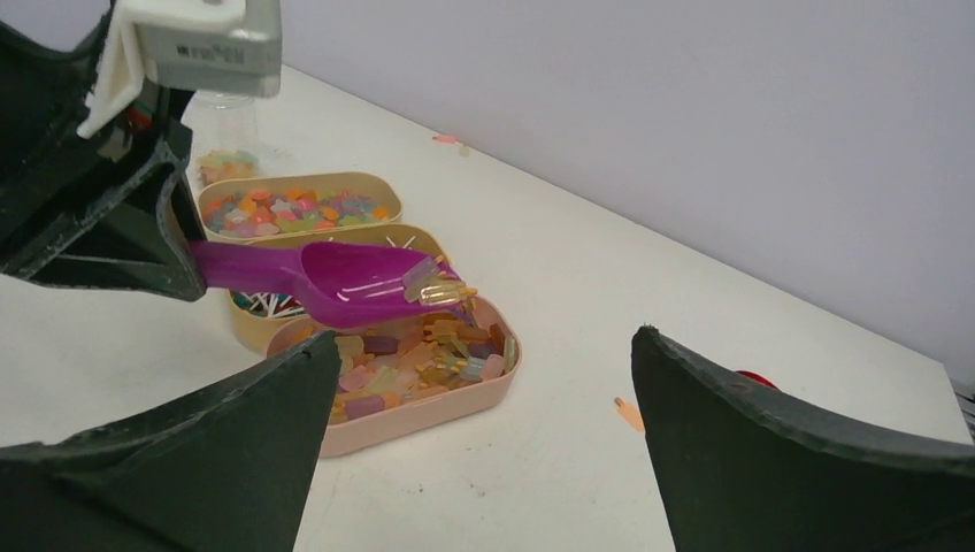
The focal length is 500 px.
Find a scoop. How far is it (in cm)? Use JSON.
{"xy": [339, 276], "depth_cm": 32.2}
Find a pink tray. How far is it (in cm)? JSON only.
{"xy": [350, 436], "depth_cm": 32.9}
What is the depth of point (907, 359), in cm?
58.1
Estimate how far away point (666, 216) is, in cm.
67.1
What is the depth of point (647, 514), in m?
0.359
